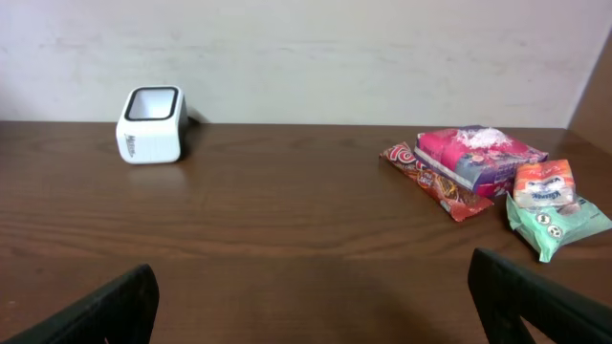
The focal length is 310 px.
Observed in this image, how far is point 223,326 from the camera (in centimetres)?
25.5

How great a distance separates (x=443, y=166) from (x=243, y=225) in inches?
10.96

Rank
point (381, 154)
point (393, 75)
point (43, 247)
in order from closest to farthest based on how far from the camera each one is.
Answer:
point (43, 247), point (381, 154), point (393, 75)

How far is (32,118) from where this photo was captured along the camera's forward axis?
0.61 metres

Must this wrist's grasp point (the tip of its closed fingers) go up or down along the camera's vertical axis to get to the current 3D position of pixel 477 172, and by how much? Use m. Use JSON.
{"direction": "up", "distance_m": 0.033}

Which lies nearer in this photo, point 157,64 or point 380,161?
point 380,161

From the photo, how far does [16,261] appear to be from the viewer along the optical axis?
30.8 cm

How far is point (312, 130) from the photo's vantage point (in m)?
0.60

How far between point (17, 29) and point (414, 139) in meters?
0.71

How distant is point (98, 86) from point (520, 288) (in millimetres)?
688

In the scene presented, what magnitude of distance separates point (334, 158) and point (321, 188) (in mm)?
92

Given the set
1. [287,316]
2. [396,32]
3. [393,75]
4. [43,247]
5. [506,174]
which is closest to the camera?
[287,316]

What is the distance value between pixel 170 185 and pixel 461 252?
37.2cm

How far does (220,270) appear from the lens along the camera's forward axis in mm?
304

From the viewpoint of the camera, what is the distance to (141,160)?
18.41 inches

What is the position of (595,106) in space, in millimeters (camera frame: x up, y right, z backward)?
(118, 536, -565)

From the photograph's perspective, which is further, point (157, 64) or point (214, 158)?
point (157, 64)

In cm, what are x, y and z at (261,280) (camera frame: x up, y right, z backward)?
(-10.5, -4.0, -29.5)

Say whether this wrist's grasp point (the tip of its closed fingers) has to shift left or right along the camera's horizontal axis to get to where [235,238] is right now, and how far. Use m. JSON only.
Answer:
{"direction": "left", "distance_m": 0.074}

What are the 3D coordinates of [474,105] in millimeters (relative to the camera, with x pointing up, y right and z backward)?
(127, 334, -599)

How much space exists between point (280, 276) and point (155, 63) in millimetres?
457

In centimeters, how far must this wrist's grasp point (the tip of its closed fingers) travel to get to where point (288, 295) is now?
20.4

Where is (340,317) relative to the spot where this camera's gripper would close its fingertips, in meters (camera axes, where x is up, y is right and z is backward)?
(-0.091, 0.032, -0.169)

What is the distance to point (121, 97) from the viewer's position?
0.58 metres

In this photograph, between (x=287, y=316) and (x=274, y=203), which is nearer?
(x=287, y=316)

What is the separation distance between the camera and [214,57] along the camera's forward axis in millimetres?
547

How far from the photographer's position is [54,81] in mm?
568
